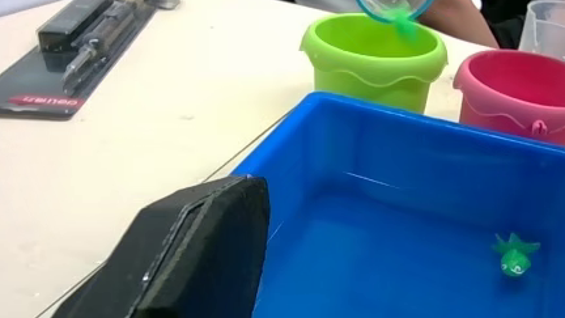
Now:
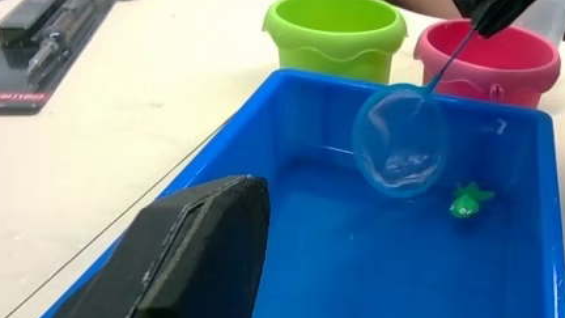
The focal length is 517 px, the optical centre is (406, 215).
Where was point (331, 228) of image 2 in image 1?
[357, 262]
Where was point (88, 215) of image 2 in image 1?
[109, 229]
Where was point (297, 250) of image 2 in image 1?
[320, 284]
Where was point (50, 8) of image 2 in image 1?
[92, 14]
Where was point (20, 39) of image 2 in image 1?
[60, 44]
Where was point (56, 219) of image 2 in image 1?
[77, 231]
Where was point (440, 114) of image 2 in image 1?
[479, 150]
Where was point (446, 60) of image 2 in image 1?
[487, 92]
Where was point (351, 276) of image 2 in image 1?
[375, 317]
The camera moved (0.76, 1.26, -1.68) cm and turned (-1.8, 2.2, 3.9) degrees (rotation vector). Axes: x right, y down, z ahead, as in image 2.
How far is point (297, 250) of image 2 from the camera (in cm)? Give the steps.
Match in image 1: (320, 284)
Lens distortion: small
Without the rotation = (320, 284) rotated by (1.8, -2.2, -3.9) degrees = (304, 274)
Shift in y = 274 − 250 = 24 px
Pixels from centre = 274 − 215 = 59 px
Depth = (focal length × move down − pixels from centre × move ahead) / shift = (517 × 1.26 − 59 × (-1.68)) / 24 = (651.42 − (-99.12)) / 24 = 750.54 / 24 = 31.3 cm
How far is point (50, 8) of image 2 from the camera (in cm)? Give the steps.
Match in image 1: (92, 14)
Lens distortion: too large to triangulate
Depth ≈ 56.2 cm
